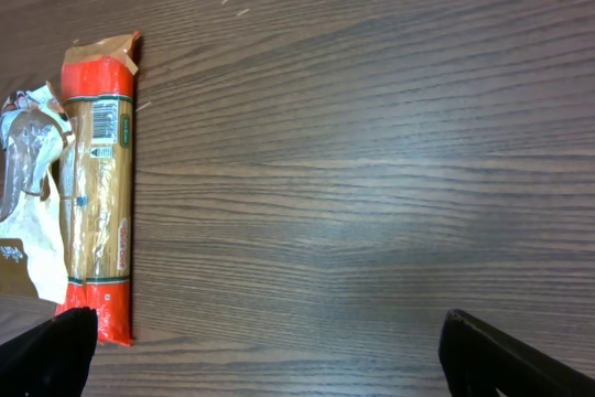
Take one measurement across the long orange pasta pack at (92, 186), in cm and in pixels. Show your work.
True span: about 7.6 cm
Edge pixels: (60, 186), (132, 188)
Span in pixels = sqrt((132 - 60)^2 + (188 - 186)^2) = 72 px
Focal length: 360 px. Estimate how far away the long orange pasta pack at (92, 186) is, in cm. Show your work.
Distance from the camera = focal length * true span / span in pixels = 360 * 7.6 / 72 = 38.0 cm
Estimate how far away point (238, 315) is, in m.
0.327
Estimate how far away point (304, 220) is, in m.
0.313
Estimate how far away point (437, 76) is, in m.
0.285
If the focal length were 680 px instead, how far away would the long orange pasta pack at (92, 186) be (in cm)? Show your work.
Distance from the camera = focal length * true span / span in pixels = 680 * 7.6 / 72 = 71.8 cm
